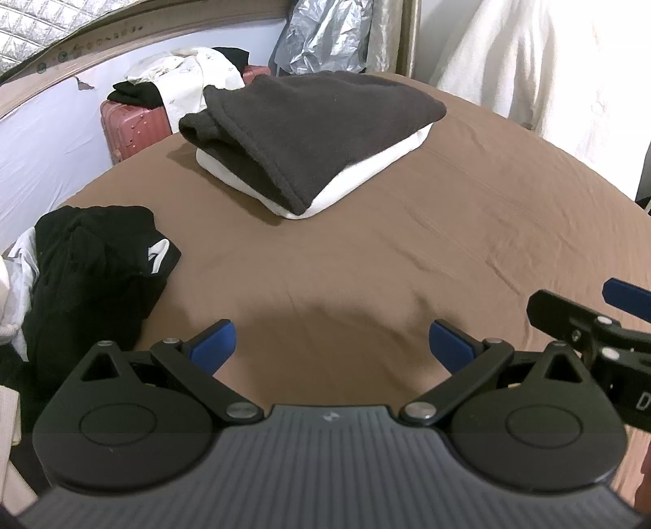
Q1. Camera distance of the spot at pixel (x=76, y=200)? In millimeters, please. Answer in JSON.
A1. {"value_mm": 383}

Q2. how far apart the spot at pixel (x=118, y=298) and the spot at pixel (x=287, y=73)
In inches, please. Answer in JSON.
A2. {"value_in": 38.5}

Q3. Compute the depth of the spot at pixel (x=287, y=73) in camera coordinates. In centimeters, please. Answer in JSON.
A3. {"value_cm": 92.9}

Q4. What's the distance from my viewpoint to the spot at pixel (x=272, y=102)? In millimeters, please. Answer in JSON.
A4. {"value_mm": 323}

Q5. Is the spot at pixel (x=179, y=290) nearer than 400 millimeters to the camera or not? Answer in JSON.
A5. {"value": true}

